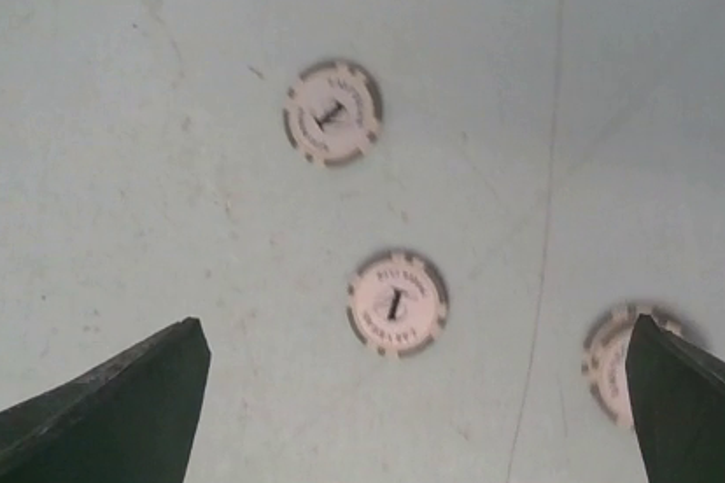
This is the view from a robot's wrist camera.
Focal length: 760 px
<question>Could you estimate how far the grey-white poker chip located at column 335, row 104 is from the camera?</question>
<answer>11.5in</answer>
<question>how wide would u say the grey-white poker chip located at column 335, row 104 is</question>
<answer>1.5in</answer>
